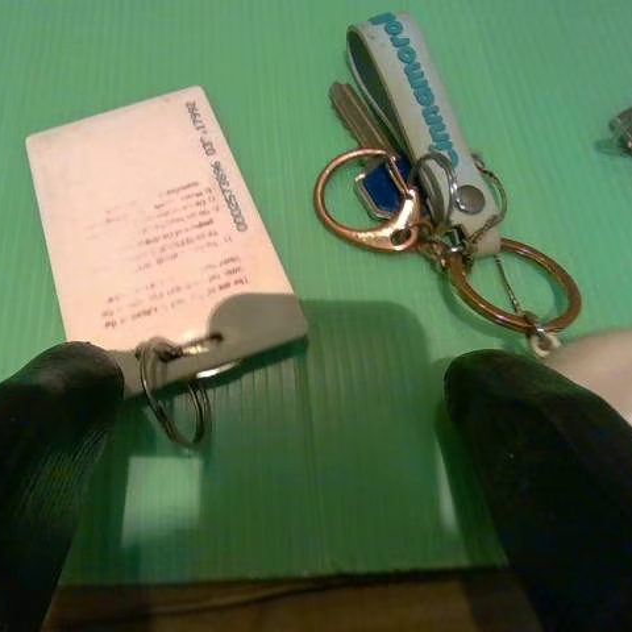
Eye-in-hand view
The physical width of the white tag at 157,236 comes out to 4.5 cm.
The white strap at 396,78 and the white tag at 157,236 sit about 6.3 cm from each other.
